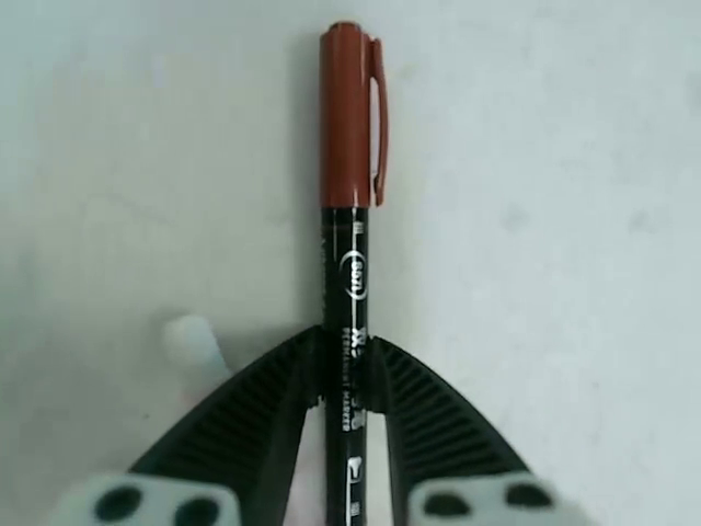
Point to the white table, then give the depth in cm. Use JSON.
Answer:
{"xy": [548, 219], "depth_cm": 14.2}

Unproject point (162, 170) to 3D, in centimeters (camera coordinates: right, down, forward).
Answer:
(-5.1, -2.4, 12.9)

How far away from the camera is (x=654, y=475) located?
15.3 cm

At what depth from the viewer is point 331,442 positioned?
12.9cm

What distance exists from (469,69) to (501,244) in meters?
0.05

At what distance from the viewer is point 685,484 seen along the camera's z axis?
0.508 ft

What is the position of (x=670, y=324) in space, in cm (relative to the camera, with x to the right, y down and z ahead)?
(9.4, 1.9, 15.0)

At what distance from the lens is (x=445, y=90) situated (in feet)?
0.45

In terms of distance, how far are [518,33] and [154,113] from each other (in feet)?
0.33

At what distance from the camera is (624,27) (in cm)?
14.0

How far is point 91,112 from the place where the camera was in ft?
0.41

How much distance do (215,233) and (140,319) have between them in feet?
0.10

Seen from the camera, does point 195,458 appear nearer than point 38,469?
Yes

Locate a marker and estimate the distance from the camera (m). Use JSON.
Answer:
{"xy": [349, 219], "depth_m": 0.122}

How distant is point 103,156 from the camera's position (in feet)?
0.41

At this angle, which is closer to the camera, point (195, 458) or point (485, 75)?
point (195, 458)

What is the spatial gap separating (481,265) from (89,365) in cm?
11.0

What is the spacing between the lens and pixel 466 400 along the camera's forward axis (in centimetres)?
10.1
